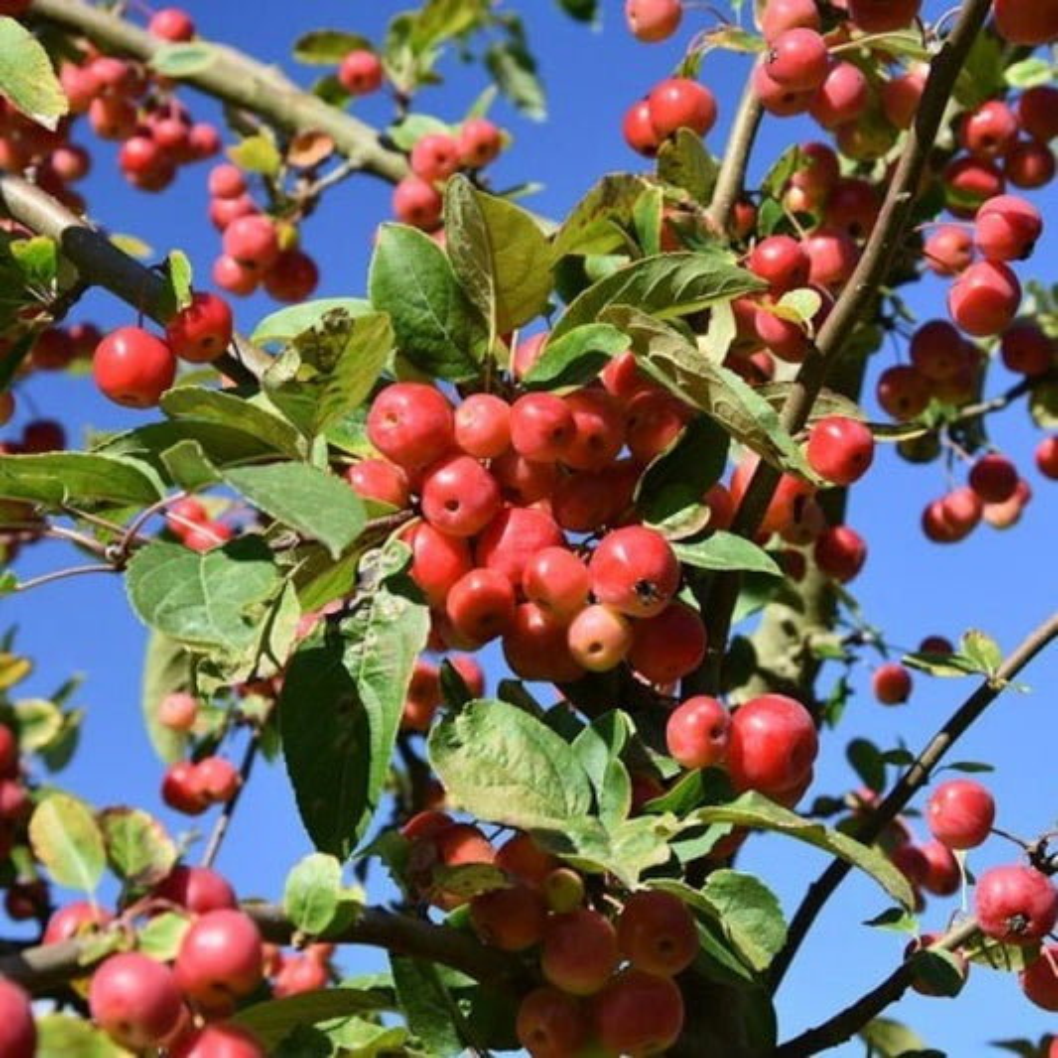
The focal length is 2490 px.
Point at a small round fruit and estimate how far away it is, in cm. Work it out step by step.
Location: (133, 368)
Edge pixels: (96, 352), (171, 382)
Size in the image = √((171 - 96)² + (382 - 352)²) = 81 px
Physical size ≈ 2.3 cm
Distance from the camera = focal length × physical size / size in the image = 2490 × 2.3 / 81 = 70.7 cm
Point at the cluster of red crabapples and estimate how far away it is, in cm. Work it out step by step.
Location: (566, 941)
Edge pixels: (409, 820), (679, 1029)
Size in the image = √((679 - 409)² + (1029 - 820)²) = 341 px
Physical size ≈ 8.4 cm
Distance from the camera = focal length × physical size / size in the image = 2490 × 8.4 / 341 = 61.3 cm
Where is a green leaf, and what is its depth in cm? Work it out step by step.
Location: (352, 701)
Edge pixels: (316, 844), (396, 542)
Size in the image = √((396 - 316)² + (844 - 542)²) = 312 px
Physical size ≈ 8.0 cm
Distance from the camera = focal length × physical size / size in the image = 2490 × 8.0 / 312 = 63.8 cm
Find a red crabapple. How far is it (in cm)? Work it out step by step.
Location: (771, 745)
Edge pixels: (757, 789), (785, 695)
Size in the image = √((785 - 757)² + (789 - 695)²) = 98 px
Physical size ≈ 2.6 cm
Distance from the camera = focal length × physical size / size in the image = 2490 × 2.6 / 98 = 66.1 cm
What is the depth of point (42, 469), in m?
0.640
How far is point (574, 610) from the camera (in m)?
0.661
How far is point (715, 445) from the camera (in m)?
0.687
